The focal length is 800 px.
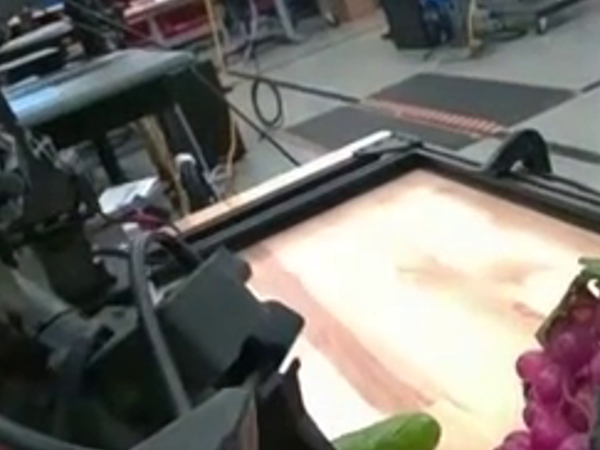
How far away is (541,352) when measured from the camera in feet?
1.259

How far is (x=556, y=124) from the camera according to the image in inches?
129.44

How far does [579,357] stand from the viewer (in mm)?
366

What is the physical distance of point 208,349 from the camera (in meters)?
0.283

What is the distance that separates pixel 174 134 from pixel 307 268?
1.118 metres

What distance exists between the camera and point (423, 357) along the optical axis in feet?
1.687

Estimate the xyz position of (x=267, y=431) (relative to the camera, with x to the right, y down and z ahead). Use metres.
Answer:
(-0.013, 0.089, 0.340)

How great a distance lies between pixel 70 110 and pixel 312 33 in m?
5.294

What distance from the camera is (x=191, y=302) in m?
0.292

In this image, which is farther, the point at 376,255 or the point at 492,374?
the point at 376,255

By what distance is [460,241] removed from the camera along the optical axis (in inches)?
25.49

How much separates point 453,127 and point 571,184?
304.5cm

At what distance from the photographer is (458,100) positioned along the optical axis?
13.109ft

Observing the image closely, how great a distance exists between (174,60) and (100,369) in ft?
3.157

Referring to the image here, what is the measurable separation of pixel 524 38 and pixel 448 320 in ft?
14.555

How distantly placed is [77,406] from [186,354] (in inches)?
1.64

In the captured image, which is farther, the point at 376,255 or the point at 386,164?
the point at 386,164

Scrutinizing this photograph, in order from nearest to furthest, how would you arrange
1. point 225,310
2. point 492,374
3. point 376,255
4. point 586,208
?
point 225,310 < point 492,374 < point 586,208 < point 376,255

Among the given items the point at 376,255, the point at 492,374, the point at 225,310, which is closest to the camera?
the point at 225,310

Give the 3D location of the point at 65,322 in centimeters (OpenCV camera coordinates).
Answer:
(-8.5, 3.6, 29.6)

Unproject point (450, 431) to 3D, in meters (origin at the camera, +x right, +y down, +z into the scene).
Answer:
(0.085, 0.116, 0.437)

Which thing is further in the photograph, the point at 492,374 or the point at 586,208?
the point at 586,208

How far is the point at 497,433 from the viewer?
421 millimetres
